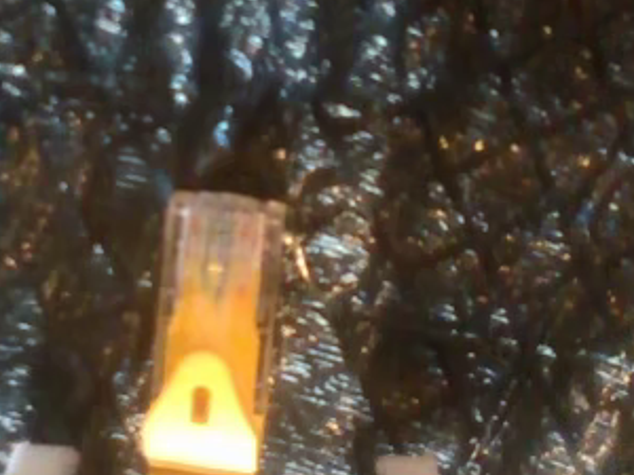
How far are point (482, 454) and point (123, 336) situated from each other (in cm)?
4.5

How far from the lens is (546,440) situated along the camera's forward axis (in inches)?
6.04

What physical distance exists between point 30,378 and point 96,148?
0.029 metres

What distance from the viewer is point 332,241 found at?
13.7 cm

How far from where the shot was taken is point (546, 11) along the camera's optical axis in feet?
0.419

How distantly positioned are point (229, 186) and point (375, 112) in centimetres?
1.7

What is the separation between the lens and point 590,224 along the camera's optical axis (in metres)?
0.140

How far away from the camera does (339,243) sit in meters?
0.137

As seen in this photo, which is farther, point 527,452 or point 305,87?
point 527,452

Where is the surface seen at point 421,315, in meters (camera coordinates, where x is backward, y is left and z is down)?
(-0.143, -0.011, 0.009)

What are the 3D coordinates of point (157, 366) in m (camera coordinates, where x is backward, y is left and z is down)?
(-0.132, 0.016, 0.013)

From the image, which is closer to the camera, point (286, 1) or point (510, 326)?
point (286, 1)

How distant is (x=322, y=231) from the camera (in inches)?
5.37

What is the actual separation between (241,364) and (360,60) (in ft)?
0.108

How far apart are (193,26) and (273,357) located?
0.041 meters

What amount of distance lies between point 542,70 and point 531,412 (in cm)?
4.2

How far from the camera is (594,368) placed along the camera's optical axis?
15.0 cm

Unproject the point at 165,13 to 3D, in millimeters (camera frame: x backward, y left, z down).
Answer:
(-122, 14, -21)

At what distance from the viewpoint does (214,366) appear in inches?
5.08

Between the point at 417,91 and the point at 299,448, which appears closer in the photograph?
the point at 417,91

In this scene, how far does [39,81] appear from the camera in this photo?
123 mm
